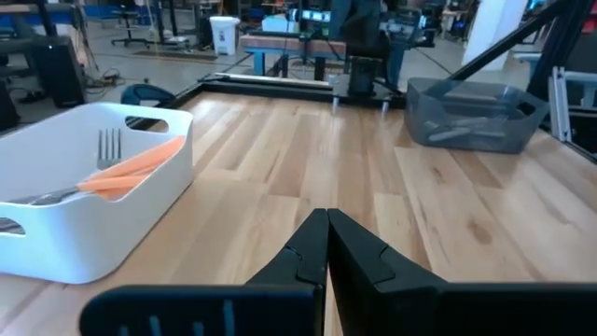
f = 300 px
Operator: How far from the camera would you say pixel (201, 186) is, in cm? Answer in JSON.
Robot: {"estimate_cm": 36.7}
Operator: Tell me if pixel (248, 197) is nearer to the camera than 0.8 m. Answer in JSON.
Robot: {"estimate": true}
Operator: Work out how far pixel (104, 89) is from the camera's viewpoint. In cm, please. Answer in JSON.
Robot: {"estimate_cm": 333.5}
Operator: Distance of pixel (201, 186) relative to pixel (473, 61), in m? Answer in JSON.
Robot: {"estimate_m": 0.590}
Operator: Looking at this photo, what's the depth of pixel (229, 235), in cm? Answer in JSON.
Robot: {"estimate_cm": 29.6}
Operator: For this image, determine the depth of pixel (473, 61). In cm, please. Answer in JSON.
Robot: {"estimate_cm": 61.6}
